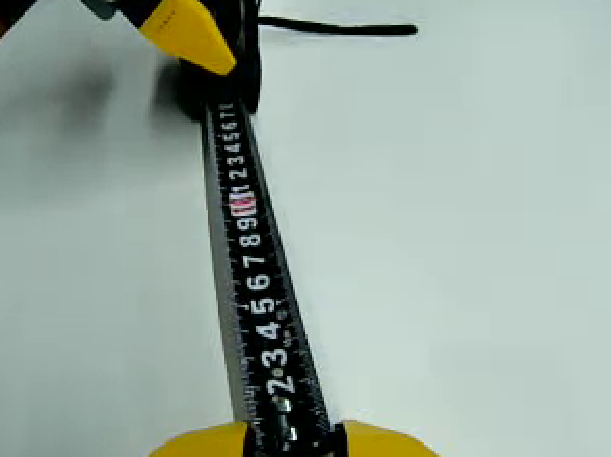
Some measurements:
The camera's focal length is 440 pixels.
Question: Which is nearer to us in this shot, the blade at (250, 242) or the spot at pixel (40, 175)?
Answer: The blade at (250, 242)

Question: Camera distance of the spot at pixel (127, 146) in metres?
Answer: 0.229 m

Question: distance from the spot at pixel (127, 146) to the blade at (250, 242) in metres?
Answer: 0.112 m

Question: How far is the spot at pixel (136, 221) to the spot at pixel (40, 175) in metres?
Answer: 0.077 m

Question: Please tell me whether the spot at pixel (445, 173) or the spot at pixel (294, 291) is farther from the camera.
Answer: The spot at pixel (445, 173)

